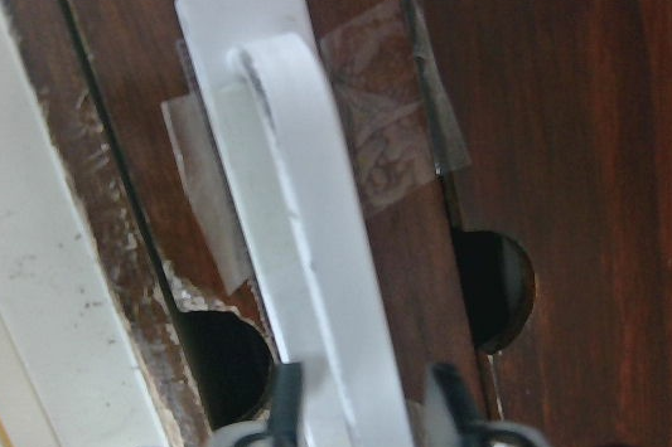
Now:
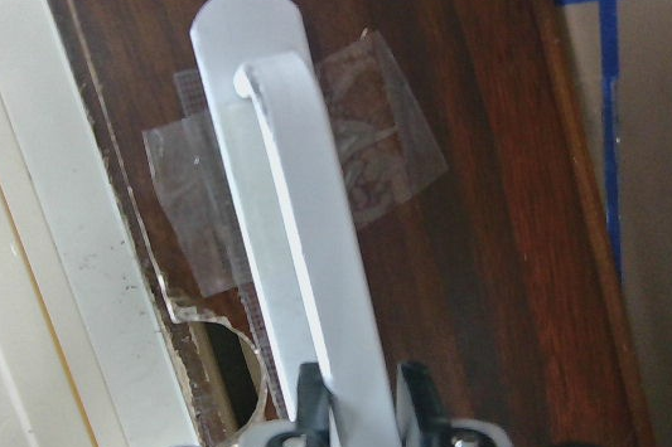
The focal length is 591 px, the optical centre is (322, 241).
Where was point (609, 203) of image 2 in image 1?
out of view
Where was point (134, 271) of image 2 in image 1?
[97, 282]
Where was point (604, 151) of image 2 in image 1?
out of view
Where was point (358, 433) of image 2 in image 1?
moved
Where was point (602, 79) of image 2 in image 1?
out of view
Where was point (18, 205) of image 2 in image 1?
out of view
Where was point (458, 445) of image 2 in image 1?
on the gripper
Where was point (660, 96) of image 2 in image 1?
out of view
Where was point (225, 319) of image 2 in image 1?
moved
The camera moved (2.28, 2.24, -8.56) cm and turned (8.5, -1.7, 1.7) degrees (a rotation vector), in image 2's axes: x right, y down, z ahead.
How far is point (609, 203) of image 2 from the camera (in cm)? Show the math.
Match in image 1: out of view, so can't triangulate
Depth by eye ~ 26.7 cm
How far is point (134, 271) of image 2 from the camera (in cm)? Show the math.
Match in image 1: (97, 282)
Lens distortion: small
Corrected for the turn = (97, 282) rotated by (-8.5, 1.7, -1.7) degrees = (115, 377)
Disparity in y = 377 - 271 = 106 px
Pixels from centre = 377 - 241 = 136 px
Depth = (focal length * move down - pixels from centre * move ahead) / disparity = (591 * 2.24 - 136 * (-8.56)) / 106 = (1323.84 - (-1164.16)) / 106 = 2488 / 106 = 23.5 cm
